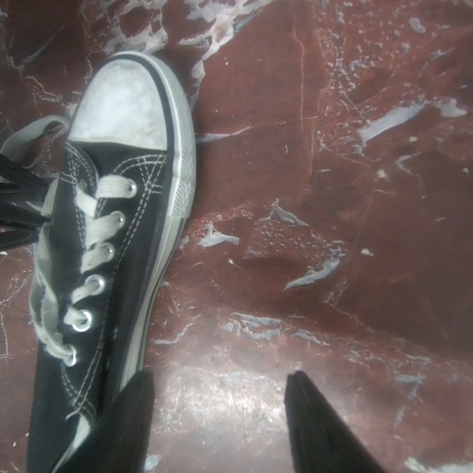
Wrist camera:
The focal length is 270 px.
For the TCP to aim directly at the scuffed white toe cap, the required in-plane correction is 5.3 centimeters to the left and 7.9 centimeters up.
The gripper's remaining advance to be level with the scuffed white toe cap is 9.1 centimeters.
